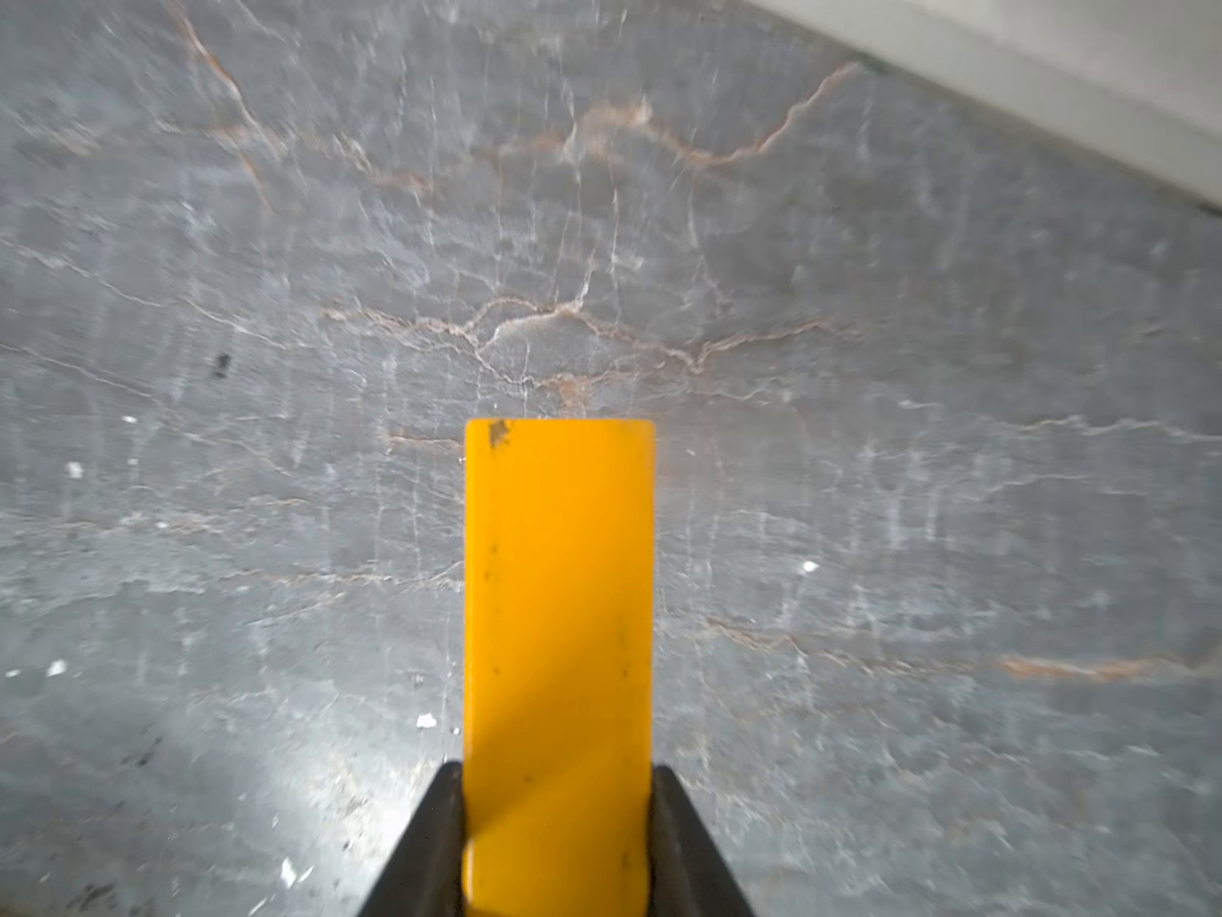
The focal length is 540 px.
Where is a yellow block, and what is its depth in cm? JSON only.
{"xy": [560, 479], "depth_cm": 7.7}
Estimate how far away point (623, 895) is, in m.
0.077
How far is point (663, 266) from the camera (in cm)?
18.8
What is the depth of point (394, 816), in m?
0.198
